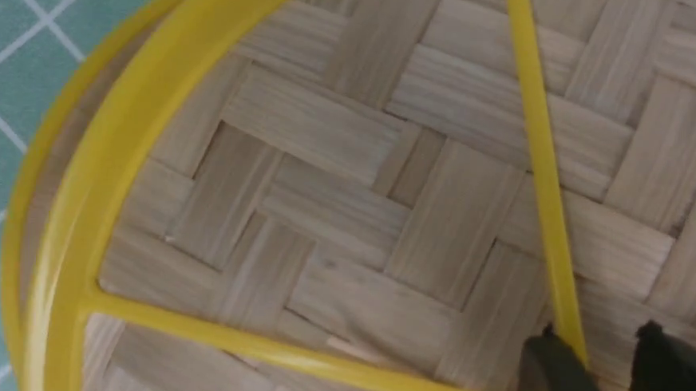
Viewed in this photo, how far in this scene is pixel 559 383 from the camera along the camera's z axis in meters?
0.102

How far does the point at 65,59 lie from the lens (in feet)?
0.854

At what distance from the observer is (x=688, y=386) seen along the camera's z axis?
105 millimetres

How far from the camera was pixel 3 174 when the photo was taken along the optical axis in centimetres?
25.7

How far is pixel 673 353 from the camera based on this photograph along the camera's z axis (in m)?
0.110

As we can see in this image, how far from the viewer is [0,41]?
10.15 inches

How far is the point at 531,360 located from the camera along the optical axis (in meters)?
0.112
